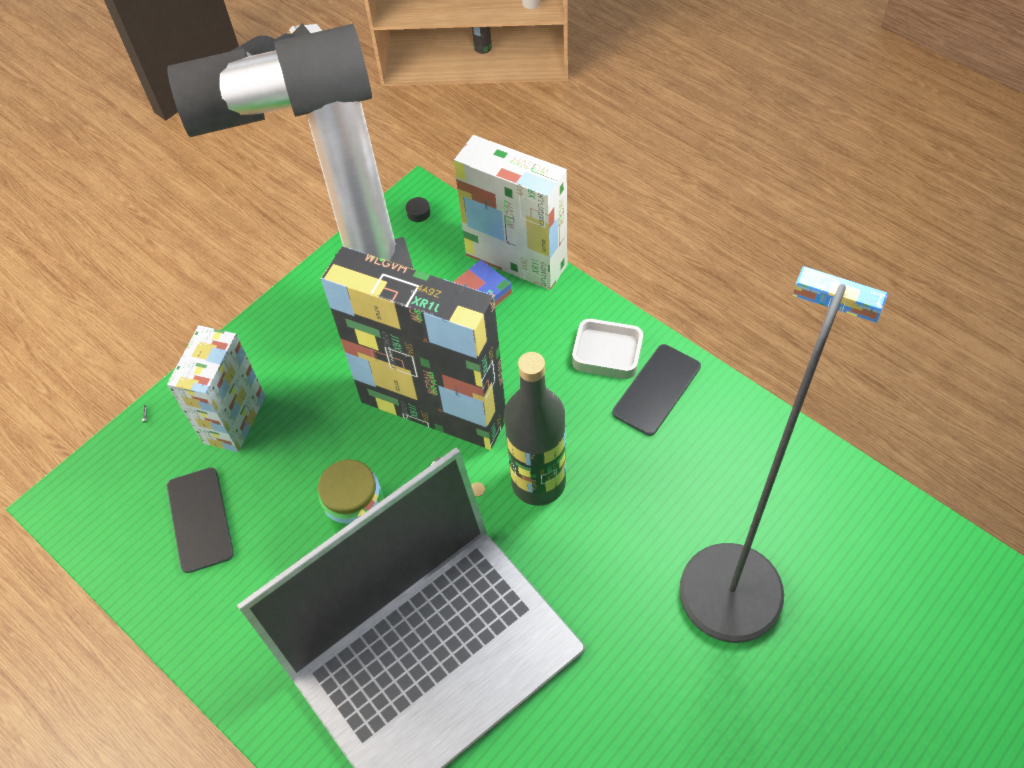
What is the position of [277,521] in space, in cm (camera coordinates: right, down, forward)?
(-32.3, 19.0, 146.6)

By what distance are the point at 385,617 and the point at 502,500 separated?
8.90 inches

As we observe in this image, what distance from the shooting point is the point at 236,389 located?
1475 millimetres

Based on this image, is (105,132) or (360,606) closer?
(360,606)

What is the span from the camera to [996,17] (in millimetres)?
2859

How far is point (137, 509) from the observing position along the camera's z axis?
1.486m

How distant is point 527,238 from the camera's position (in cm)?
157.4

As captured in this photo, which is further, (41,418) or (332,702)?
(41,418)

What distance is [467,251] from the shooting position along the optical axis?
168.5cm

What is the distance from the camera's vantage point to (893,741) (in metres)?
1.272

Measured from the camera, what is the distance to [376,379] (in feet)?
4.841

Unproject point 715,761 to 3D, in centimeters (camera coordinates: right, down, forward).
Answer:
(24.3, 45.1, 127.0)

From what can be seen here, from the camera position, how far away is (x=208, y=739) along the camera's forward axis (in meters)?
2.130

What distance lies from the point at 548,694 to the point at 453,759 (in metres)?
0.140

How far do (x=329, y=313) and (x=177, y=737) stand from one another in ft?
3.375

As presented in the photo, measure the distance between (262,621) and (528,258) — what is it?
2.233ft

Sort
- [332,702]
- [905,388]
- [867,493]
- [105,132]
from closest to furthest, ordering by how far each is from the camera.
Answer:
[332,702] → [867,493] → [905,388] → [105,132]
